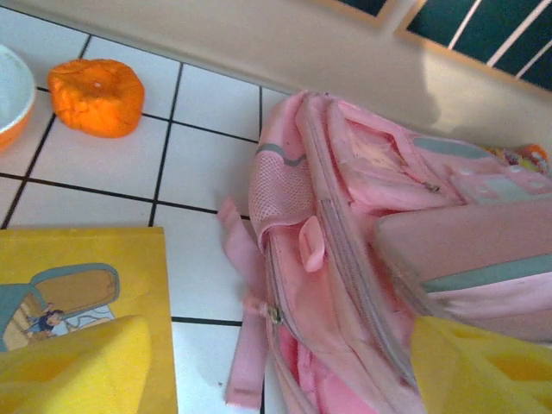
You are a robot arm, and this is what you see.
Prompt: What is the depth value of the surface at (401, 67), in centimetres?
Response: About 46.0 centimetres

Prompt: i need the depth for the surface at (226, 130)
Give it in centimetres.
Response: About 37.6 centimetres

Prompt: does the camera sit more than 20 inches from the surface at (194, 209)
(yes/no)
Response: No

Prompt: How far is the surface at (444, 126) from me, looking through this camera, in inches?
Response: About 21.6 inches

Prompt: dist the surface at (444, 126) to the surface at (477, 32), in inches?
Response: About 6.0 inches

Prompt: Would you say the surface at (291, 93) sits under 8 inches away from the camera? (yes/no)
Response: No

